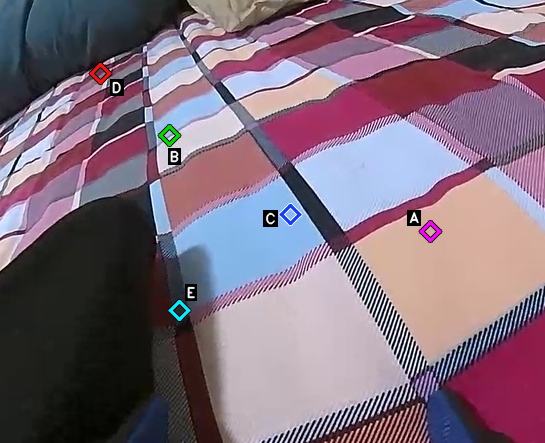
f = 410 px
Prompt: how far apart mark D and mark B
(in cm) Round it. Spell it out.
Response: forty-four centimetres

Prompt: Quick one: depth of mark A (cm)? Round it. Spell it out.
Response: fourteen centimetres

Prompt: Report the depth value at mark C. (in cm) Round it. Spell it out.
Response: eighteen centimetres

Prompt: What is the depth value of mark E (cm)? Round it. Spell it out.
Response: sixteen centimetres

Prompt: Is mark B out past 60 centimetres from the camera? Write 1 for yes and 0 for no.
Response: 0

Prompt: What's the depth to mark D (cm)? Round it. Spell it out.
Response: sixty-three centimetres

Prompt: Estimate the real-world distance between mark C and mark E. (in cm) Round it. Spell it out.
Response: six centimetres

